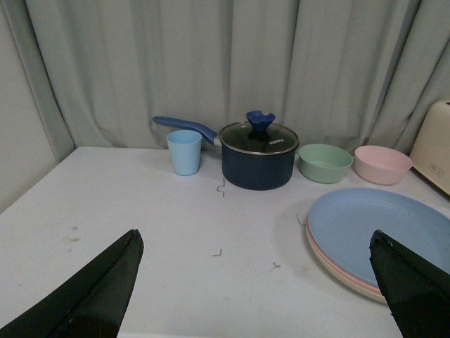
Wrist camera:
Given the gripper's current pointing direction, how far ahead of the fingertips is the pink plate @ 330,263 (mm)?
Still 190 millimetres.
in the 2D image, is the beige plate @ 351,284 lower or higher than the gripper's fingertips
The beige plate @ 351,284 is lower in the 2D image.
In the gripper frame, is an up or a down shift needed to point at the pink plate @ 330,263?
In the gripper's frame, pointing straight at the pink plate @ 330,263 requires the gripper to move down.
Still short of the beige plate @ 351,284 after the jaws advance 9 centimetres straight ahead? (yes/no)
Yes
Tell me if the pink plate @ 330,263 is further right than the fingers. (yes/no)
Yes
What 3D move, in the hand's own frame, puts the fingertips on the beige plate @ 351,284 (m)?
Move the gripper 0.158 metres to the right, 0.240 metres down and 0.166 metres forward.
